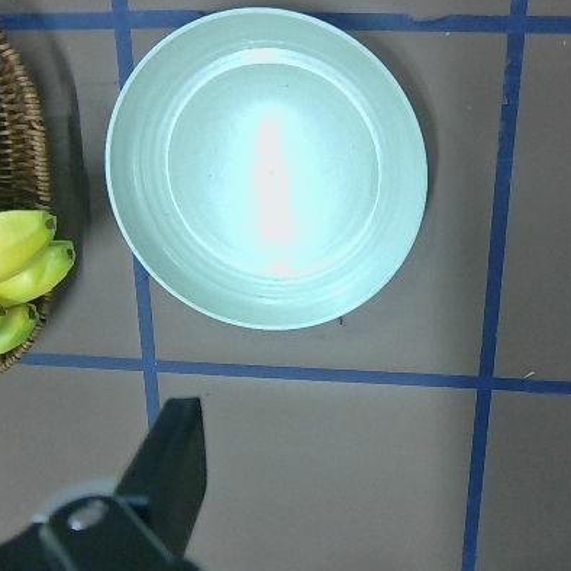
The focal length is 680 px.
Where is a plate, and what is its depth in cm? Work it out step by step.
Position in the image: (267, 158)
Edge pixels: (106, 168), (425, 168)
Size in pixels = 425 - 106 = 319 px
Actual size ≈ 19.4 cm
Distance = focal length · actual size / size in pixels = 680 · 19.4 / 319 = 41.4 cm
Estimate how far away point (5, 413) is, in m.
0.51
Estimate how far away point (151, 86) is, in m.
0.41
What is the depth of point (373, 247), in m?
0.43
